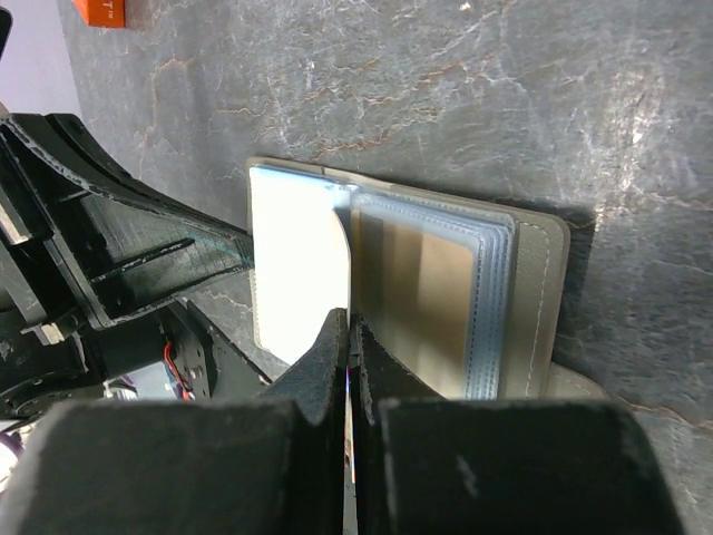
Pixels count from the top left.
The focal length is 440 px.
Input: Quick one: depth of the spot at pixel 370,311?
Output: 6.2in
Input: Guess how far the spot at pixel 394,219 is from the lens.
Output: 5.4in
Input: From the camera's point of view, which is nearer: the spot at pixel 465,287 or the spot at pixel 184,81?
Output: the spot at pixel 465,287
Input: Which one is closer to the lens, the spot at pixel 290,152 or the spot at pixel 626,346, in this image?
Output: the spot at pixel 626,346
Input: Checking: how far is the spot at pixel 220,233 from my camera right now?
Output: 8.5in
Input: Distance, the spot at pixel 626,346 to the spot at pixel 370,311?
Output: 3.2in
